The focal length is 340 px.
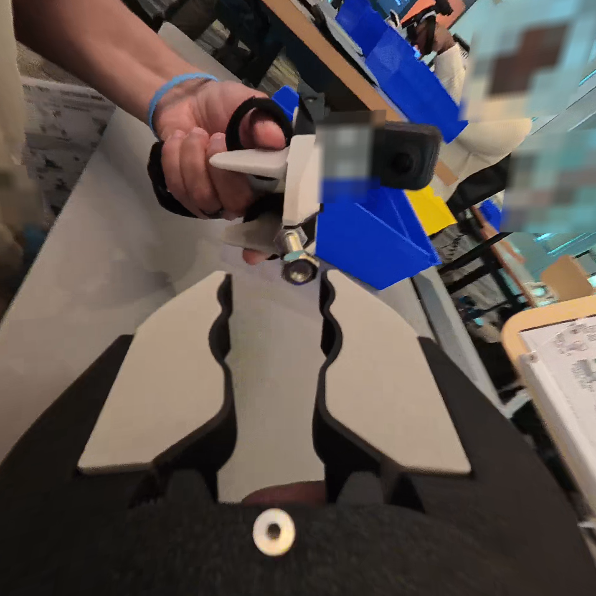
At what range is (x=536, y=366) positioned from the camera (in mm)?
422

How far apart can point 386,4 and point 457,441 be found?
167.69 inches

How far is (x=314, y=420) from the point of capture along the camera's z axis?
8.1 cm

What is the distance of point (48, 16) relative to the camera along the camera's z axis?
260mm

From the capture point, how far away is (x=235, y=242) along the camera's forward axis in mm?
196

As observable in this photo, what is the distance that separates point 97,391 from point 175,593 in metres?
0.046

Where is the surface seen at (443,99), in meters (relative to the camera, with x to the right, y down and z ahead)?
(0.375, -0.518, 0.909)

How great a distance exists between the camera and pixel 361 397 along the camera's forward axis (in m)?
0.076

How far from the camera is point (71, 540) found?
4.9 cm

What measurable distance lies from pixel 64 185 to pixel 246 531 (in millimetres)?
858

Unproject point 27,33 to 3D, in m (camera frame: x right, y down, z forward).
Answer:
(-0.228, -0.222, 0.270)

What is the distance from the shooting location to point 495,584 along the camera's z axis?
0.150 feet

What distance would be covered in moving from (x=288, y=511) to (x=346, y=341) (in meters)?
0.048

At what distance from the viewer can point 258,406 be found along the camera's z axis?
28.0cm

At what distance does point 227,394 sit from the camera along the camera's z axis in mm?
74

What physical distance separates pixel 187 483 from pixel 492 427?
0.061 m

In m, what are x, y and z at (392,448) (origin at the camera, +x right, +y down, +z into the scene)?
(0.018, 0.029, 0.066)
